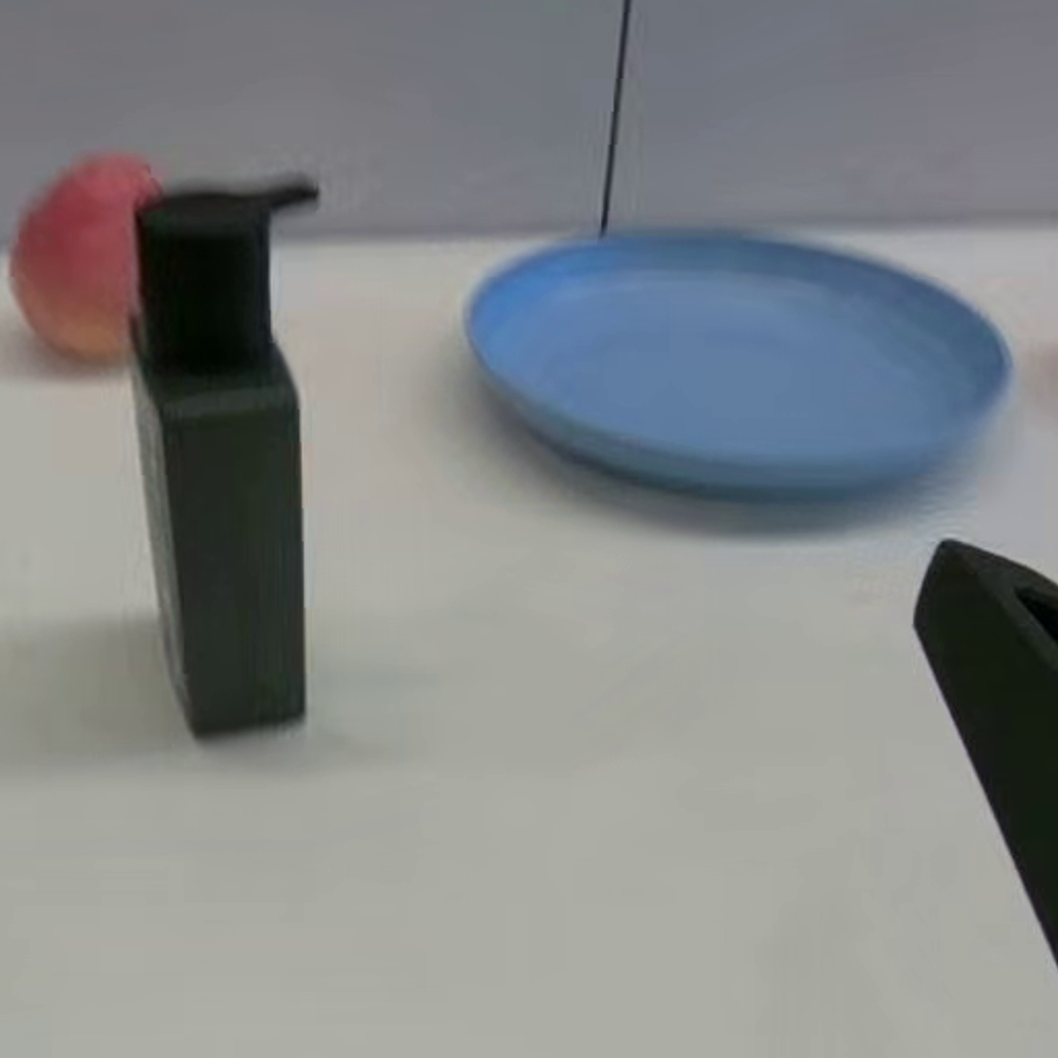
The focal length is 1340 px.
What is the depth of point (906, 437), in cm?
47.6
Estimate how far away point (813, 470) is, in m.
0.433
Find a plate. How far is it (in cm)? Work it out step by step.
Location: (753, 368)
Endpoints: (468, 332), (1001, 398)
Size in pixels = √((1001 - 468)² + (398 - 332)²) = 537 px
Actual size ≈ 19.4 cm
Depth = focal length · actual size / size in pixels = 1340 · 19.4 / 537 = 48.4 cm
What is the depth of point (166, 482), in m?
0.316
